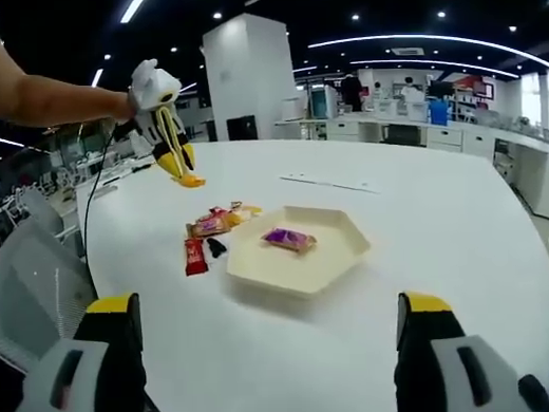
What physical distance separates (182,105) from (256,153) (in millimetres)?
4828

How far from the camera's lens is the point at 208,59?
118.67 inches

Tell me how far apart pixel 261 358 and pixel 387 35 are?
5399 mm

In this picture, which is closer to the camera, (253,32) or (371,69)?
(253,32)

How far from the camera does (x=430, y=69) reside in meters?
4.448

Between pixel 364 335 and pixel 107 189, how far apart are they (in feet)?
3.920

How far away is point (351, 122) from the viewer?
2.223m

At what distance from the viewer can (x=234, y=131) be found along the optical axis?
3.000 m

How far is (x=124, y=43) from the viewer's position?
236.9cm

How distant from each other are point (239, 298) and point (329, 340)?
0.129 meters

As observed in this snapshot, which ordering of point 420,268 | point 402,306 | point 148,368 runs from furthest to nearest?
point 420,268 → point 148,368 → point 402,306

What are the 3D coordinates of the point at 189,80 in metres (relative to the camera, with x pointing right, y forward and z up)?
(-2.191, 4.797, 3.227)

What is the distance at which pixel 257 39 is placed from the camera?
2594 millimetres

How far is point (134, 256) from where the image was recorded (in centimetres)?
37.5

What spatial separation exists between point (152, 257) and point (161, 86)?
30.3 cm

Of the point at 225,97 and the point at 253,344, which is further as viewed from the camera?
the point at 225,97

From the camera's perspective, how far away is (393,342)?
0.175m

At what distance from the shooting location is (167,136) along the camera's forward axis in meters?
0.328

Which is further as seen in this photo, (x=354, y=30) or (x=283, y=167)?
(x=354, y=30)

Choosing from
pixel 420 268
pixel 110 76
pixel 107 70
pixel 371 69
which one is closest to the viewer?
pixel 420 268

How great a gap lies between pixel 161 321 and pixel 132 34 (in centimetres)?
412.5

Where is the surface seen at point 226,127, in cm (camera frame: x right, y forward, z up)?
(-76.6, 334.7, 125.6)

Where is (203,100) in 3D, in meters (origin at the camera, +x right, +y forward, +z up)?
(-1.383, 3.830, 2.039)
